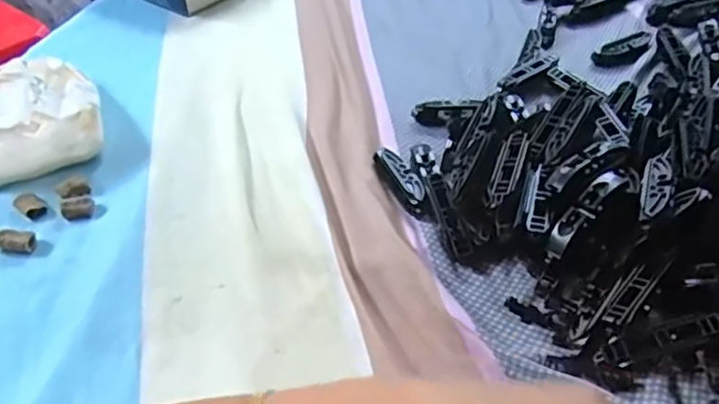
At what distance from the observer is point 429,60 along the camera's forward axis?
69.3cm

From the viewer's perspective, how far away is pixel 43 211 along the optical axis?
21.37 inches

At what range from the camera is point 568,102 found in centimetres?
52.4

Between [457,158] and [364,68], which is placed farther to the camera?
[364,68]

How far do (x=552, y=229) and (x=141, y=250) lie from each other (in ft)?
0.992

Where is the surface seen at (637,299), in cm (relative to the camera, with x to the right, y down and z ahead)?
(17.9, 6.3, 41.3)

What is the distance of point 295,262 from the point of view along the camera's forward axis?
48.4 cm

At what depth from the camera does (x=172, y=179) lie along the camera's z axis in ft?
1.864

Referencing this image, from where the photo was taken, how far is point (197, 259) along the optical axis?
19.50 inches

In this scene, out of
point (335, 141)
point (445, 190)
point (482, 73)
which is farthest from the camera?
point (482, 73)

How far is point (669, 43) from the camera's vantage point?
66.8cm

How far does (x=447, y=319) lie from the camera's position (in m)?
0.431

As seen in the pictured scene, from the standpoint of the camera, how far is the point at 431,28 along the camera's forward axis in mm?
739

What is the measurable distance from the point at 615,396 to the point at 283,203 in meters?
0.284

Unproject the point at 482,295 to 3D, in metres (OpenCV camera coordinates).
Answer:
(0.086, 0.066, 0.457)

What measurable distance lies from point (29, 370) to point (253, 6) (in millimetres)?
508

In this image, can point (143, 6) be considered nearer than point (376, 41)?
No

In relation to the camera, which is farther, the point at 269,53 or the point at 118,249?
the point at 269,53

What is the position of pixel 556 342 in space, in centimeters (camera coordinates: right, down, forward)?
(12.9, 9.2, 42.2)

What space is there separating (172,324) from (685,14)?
24.90 inches

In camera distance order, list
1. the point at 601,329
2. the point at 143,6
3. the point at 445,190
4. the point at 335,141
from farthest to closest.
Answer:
the point at 143,6 → the point at 335,141 → the point at 445,190 → the point at 601,329

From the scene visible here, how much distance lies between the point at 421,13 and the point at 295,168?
305mm

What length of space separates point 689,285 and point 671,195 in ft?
0.212
